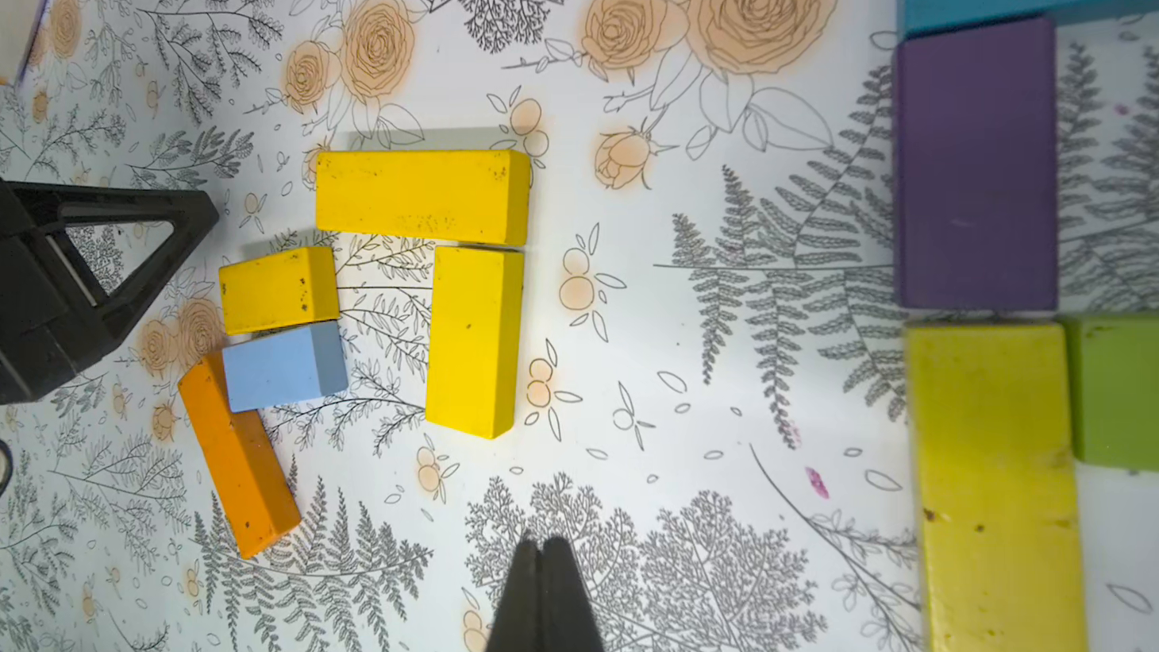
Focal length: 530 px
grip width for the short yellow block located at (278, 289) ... 0.030 metres
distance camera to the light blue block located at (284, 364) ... 0.229 metres
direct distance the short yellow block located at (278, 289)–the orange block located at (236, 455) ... 0.078 metres
